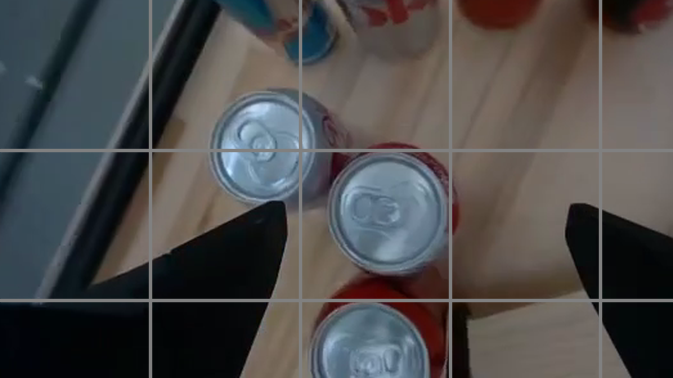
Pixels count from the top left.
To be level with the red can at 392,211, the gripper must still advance 2.5 inches.
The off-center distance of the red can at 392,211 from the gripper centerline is 0.4 inches to the left.
